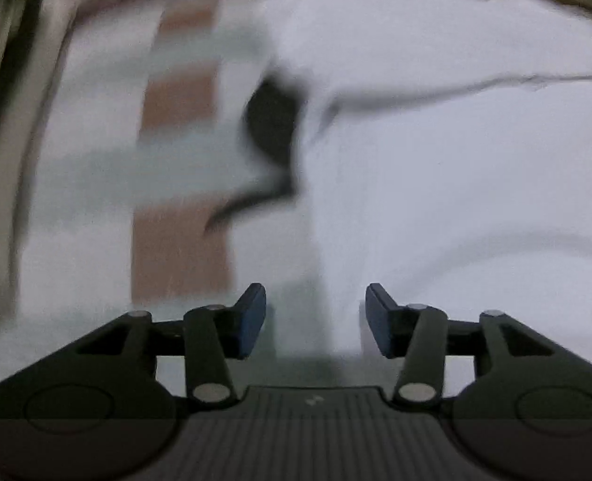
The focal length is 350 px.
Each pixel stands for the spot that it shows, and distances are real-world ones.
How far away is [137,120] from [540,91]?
355 millimetres

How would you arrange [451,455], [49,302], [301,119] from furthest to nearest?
[301,119] → [49,302] → [451,455]

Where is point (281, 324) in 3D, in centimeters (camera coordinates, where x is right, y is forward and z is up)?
(-0.8, 17.4, -4.2)

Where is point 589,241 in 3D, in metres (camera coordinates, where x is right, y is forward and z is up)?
(0.218, 0.194, -0.005)

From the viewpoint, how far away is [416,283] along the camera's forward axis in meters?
0.183

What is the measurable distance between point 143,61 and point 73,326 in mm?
223

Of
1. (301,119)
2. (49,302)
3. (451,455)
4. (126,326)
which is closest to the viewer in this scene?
(451,455)

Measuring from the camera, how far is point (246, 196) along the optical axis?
203 millimetres

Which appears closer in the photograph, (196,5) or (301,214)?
(301,214)

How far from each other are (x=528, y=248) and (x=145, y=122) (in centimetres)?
27.8

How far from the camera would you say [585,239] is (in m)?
0.195

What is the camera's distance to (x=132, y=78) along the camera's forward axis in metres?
0.248

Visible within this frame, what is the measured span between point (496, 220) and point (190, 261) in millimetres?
189

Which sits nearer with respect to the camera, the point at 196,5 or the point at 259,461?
the point at 259,461

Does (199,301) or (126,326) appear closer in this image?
(126,326)

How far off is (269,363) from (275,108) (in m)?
0.165

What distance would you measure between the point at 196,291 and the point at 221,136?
0.340 feet

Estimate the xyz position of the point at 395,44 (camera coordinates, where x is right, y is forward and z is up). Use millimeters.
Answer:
(86, 261, 170)

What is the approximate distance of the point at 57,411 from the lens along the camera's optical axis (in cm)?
5.0

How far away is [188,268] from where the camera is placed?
184 mm

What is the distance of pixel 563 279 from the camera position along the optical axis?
0.182 meters

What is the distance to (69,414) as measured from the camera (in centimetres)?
5.1

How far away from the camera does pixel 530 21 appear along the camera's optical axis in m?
0.301
